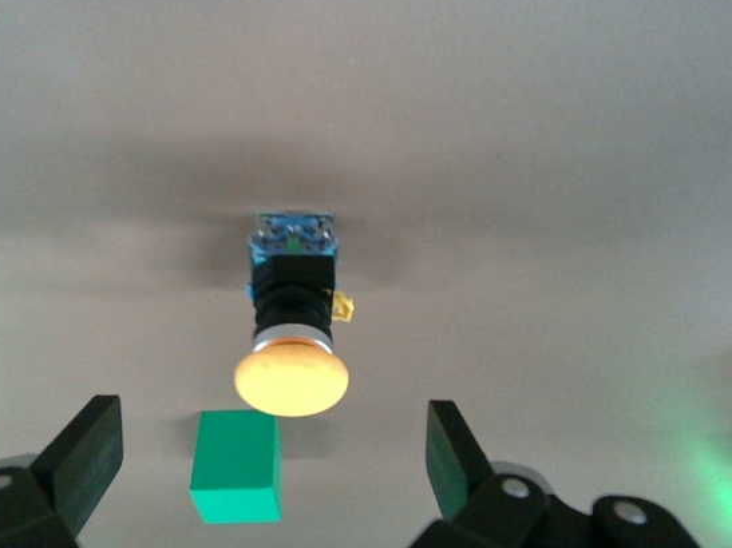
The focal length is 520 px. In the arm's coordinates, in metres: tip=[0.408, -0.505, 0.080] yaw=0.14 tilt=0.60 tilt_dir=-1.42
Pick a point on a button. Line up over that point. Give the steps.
Button: at (292, 308)
Going straight down, the gripper lands at: (277, 385)
Gap right in the image: about 0.005 m
Gap up in the image: about 0.012 m
Image right, in the arm's axes = (cos(yaw), sin(yaw)) = (cos(0.14), sin(0.14)) = (0.990, 0.140)
Image up, in the arm's axes = (-sin(yaw), cos(yaw)) = (-0.140, 0.990)
Move = gap right * image right + gap up * image up = 0.005 * (0.990, 0.140) + 0.012 * (-0.140, 0.990) = (0.003, 0.013) m
Target = tip + move = (0.408, -0.505) + (0.003, 0.013) = (0.411, -0.492) m
Distance to move = sqrt(0.003^2 + 0.013^2) = 0.013 m
Lined up to begin with (within 0.02 m)? 0.013 < 0.02, so yes
